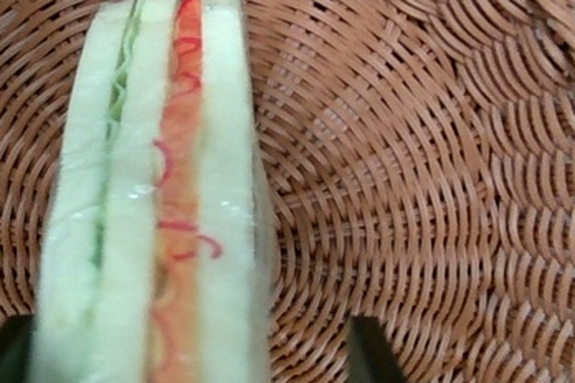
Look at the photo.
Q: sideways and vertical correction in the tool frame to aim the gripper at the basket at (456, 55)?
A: 8.3 cm right; 6.8 cm up
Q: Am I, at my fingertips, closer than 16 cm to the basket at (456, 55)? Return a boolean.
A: true
